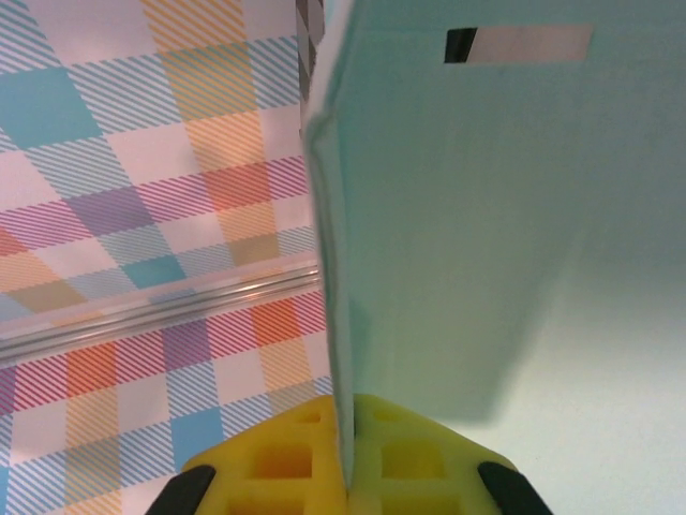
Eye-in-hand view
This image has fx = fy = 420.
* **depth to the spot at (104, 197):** 551 mm
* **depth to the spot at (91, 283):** 703 mm
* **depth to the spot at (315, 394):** 775 mm
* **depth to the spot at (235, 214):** 658 mm
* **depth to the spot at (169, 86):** 444 mm
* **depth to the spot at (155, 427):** 734 mm
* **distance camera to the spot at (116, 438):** 723 mm
